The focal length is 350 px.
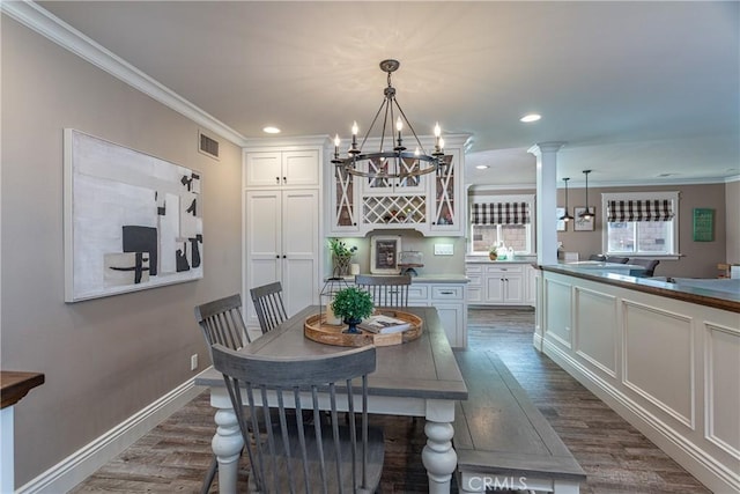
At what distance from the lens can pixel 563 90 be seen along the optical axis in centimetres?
261

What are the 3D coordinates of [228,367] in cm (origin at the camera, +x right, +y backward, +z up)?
(-44, -108, -37)

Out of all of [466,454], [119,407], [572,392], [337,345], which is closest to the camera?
[466,454]

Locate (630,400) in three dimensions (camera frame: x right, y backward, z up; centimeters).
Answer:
(192, -257, -113)

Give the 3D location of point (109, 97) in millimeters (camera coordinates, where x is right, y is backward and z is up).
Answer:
(-1640, -2191, 938)

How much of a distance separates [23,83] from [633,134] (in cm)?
492

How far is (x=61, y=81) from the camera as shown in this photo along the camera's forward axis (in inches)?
74.7

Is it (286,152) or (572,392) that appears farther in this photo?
(286,152)

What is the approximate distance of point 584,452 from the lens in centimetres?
219

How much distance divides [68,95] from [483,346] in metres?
4.42

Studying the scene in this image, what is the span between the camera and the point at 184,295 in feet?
9.48

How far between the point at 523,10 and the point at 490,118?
1.54 metres

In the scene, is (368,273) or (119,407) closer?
(119,407)

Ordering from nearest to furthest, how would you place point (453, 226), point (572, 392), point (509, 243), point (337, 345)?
point (337, 345)
point (572, 392)
point (453, 226)
point (509, 243)

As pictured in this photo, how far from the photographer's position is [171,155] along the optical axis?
2.74 meters

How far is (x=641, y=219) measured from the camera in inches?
267

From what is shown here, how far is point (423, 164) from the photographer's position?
13.0 feet

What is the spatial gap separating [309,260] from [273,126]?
1.41 m

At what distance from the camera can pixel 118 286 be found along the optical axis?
2189 mm

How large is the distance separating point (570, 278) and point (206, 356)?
3.62 m

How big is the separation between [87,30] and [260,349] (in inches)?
76.6

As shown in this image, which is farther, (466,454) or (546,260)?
(546,260)

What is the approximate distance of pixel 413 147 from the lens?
12.4ft
